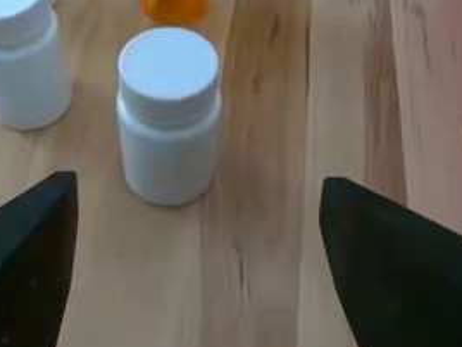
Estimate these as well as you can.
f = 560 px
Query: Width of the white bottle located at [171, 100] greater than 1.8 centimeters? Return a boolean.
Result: true
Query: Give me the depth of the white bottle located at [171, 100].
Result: 18.7 centimeters
